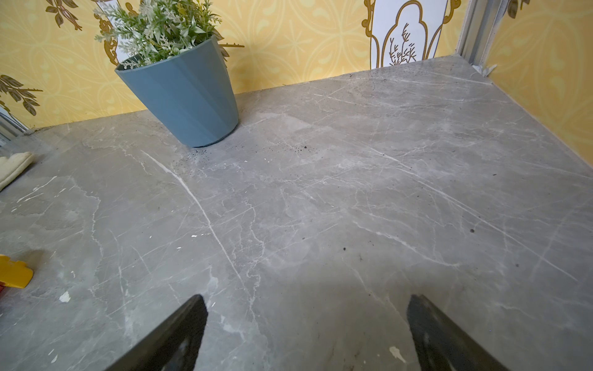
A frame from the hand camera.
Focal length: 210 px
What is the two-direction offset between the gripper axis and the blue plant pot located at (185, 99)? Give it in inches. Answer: 6.5 inches left, 2.3 inches up
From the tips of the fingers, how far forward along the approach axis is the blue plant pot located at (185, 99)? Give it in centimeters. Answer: 24.2 centimeters
